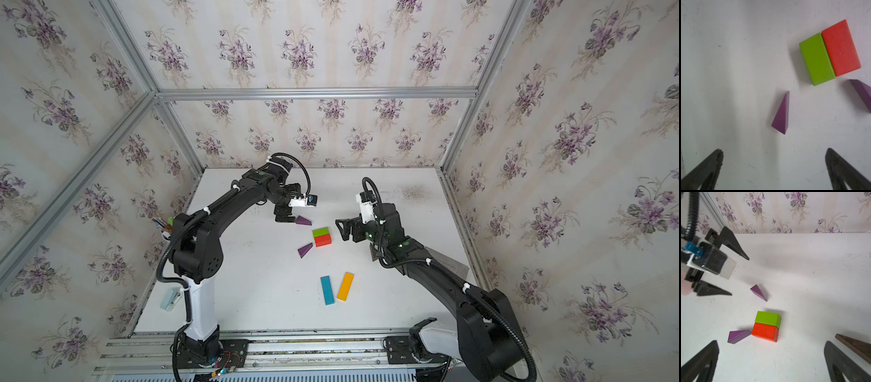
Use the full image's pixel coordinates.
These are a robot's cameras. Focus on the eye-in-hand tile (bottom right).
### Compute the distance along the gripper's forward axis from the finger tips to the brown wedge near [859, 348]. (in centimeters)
5.9

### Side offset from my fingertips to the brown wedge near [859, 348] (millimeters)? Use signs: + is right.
156

